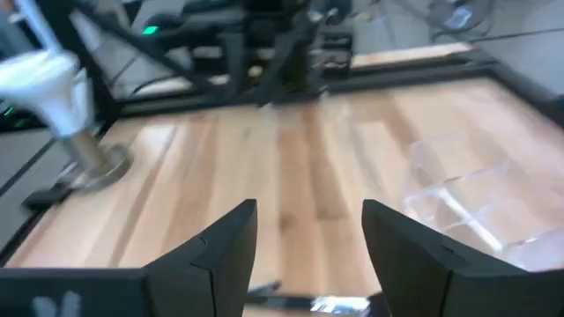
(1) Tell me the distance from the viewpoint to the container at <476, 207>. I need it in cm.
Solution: Approx. 31.2 centimeters
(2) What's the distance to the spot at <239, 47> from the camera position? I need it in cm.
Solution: Approx. 27.7 centimeters
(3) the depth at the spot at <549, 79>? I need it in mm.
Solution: Approx. 2032 millimeters
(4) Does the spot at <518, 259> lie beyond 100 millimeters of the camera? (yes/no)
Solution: Yes
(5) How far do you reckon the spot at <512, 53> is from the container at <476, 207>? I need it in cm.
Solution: Approx. 286.9 centimeters
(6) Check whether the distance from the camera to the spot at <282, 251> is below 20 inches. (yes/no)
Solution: Yes
